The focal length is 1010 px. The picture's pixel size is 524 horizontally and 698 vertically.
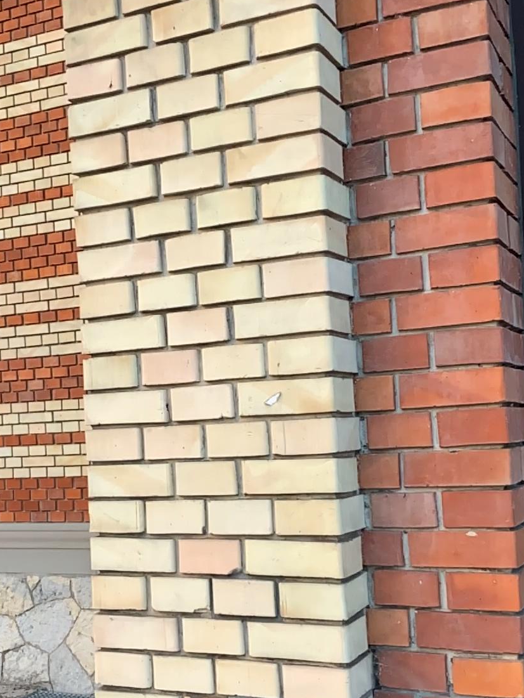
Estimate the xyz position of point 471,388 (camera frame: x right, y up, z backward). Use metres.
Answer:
(0.36, -0.07, -1.76)

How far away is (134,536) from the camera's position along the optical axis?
1.86 metres

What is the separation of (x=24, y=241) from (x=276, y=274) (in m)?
0.58

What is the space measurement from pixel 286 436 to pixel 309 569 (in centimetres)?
23

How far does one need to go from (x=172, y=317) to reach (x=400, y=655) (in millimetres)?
723

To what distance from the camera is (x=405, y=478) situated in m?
1.79

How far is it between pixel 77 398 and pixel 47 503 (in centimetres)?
22

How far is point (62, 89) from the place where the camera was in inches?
77.7

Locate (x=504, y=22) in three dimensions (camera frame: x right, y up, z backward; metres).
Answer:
(0.47, 0.63, -1.99)

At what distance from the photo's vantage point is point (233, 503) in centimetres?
177

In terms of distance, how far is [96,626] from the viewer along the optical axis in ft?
6.21

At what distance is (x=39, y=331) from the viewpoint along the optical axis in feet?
6.52

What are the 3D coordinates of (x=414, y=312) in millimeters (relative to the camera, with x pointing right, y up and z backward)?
(267, 63, -1797)

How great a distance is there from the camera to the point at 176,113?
1854 millimetres

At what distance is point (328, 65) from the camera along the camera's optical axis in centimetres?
185

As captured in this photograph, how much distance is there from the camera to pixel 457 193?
1.79 metres
